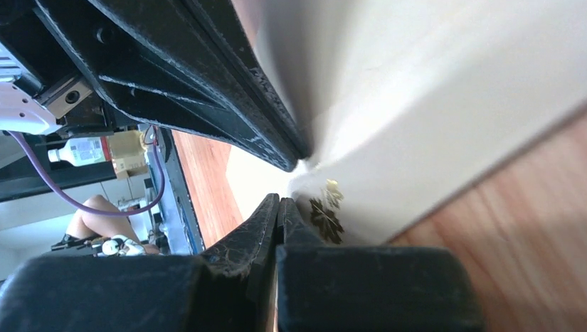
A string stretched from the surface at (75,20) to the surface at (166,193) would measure 61.7 cm.
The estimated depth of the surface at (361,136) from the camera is 10.0 cm.
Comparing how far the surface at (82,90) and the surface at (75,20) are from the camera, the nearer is the surface at (75,20).
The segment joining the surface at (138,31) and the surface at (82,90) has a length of 6.0 cm.
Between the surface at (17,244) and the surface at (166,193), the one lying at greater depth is the surface at (17,244).
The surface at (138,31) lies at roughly 8.0 cm from the camera.
